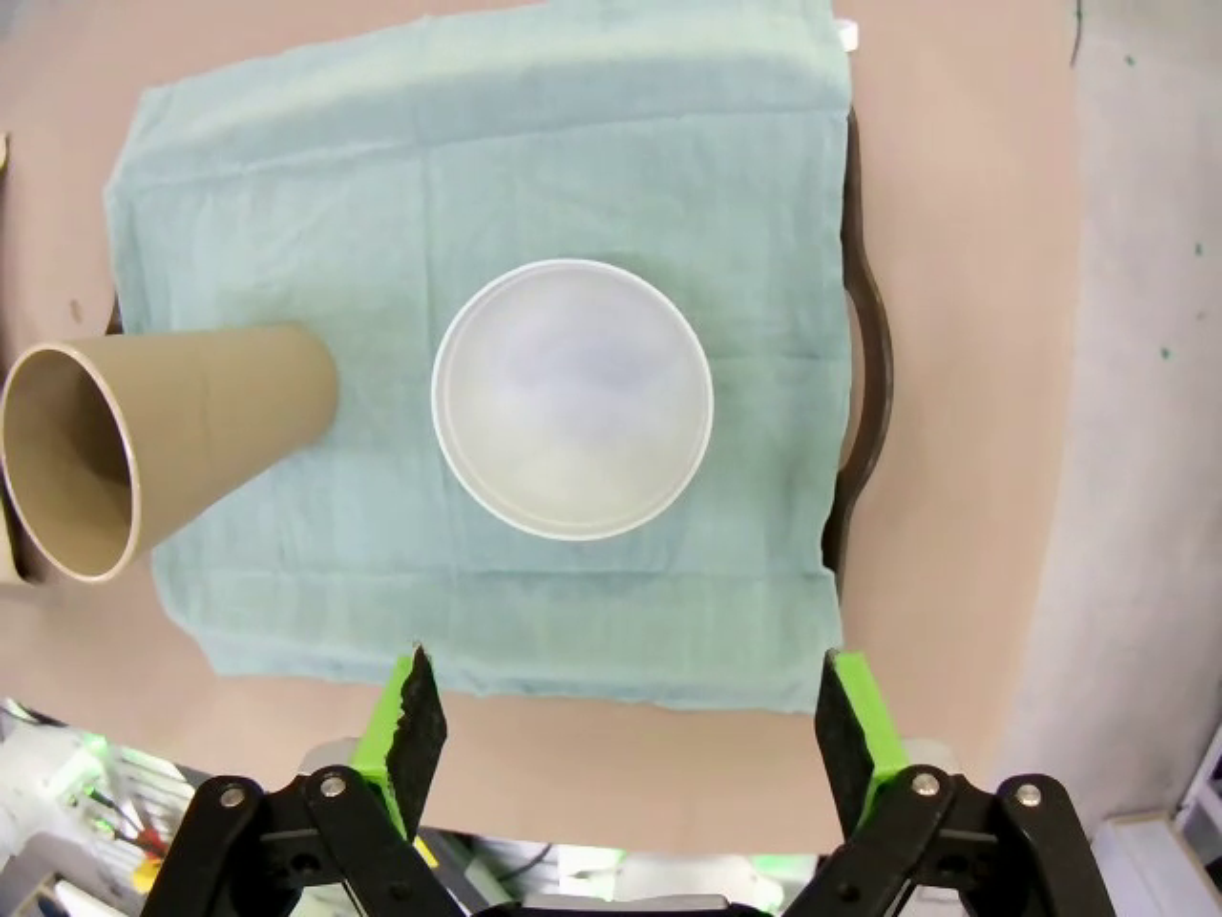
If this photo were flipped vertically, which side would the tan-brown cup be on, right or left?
left

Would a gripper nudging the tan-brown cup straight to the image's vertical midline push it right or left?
right

